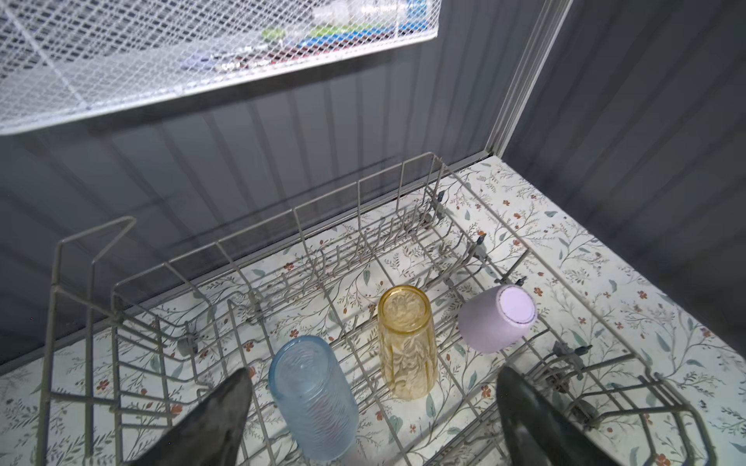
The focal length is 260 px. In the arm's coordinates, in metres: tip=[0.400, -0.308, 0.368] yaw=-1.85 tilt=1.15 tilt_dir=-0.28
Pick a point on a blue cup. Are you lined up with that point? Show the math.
Blue cup: pixel (309, 387)
Spot straight below the gripper: (370, 438)
Gap right in the picture ≈ -0.058 m
Gap up in the picture ≈ 0.028 m
Picture right, in the arm's axes = (cos(yaw), sin(yaw)) = (cos(-1.85), sin(-1.85)) = (-0.276, -0.961)
Picture up, in the arm's axes = (-sin(yaw), cos(yaw)) = (0.961, -0.276)
Move = gap right · picture right + gap up · picture up = -0.058 · (-0.276, -0.961) + 0.028 · (0.961, -0.276) = (0.043, 0.048) m
Target = tip + move = (0.400, -0.308) + (0.043, 0.048) = (0.443, -0.260) m
Length of the move = √(0.043² + 0.048²) = 0.064 m
Lined up (within 0.02 m)? 0.064 ≥ 0.02, so no
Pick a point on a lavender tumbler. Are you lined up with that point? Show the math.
Lavender tumbler: pixel (498, 314)
Spot straight below the gripper: (370, 438)
Gap right in the picture ≈ 0.157 m
Gap up in the picture ≈ 0.109 m
Picture right, in the arm's axes = (cos(yaw), sin(yaw)) = (cos(-1.85), sin(-1.85)) = (-0.276, -0.961)
Picture up, in the arm's axes = (-sin(yaw), cos(yaw)) = (0.961, -0.276)
Move = gap right · picture right + gap up · picture up = 0.157 · (-0.276, -0.961) + 0.109 · (0.961, -0.276) = (0.061, -0.181) m
Target = tip + move = (0.400, -0.308) + (0.061, -0.181) = (0.461, -0.489) m
Length of the move = √(0.061² + (-0.181)²) = 0.191 m
Lined up (within 0.02 m)? 0.191 ≥ 0.02, so no
